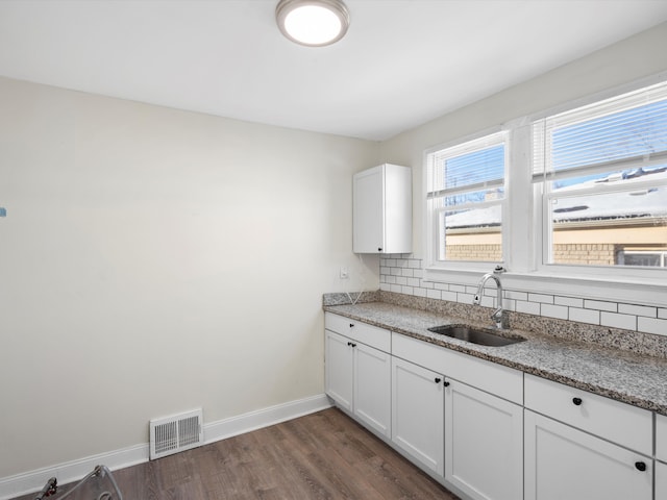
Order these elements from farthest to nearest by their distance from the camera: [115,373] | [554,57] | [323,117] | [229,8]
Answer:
[323,117]
[115,373]
[554,57]
[229,8]

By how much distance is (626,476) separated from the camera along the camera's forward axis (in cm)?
132

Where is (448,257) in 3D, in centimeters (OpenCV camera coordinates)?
(95, 6, 297)

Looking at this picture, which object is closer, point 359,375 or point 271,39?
point 271,39

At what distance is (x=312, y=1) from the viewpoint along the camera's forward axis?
1456mm

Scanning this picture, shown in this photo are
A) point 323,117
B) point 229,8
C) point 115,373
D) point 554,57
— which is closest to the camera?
point 229,8

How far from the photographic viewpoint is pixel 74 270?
2.31m

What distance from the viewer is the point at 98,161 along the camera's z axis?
2381 mm

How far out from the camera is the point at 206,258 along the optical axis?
273cm

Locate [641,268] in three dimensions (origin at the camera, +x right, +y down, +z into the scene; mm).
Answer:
(1567, 93, 1823)

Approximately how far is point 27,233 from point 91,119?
0.83 m

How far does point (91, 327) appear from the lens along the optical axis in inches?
93.1

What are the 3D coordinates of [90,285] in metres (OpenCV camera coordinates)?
(-1.60, 0.24, 2.36)

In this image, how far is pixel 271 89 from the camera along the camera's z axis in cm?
235

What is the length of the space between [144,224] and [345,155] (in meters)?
1.83

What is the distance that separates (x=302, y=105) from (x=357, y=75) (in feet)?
1.93

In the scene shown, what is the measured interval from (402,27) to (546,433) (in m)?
1.96

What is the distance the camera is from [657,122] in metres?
1.78

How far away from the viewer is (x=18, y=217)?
2.17 metres

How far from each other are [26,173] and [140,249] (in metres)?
0.77

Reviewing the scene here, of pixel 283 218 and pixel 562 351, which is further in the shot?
pixel 283 218

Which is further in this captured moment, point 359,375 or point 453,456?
point 359,375

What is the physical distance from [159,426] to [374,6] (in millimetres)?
2867
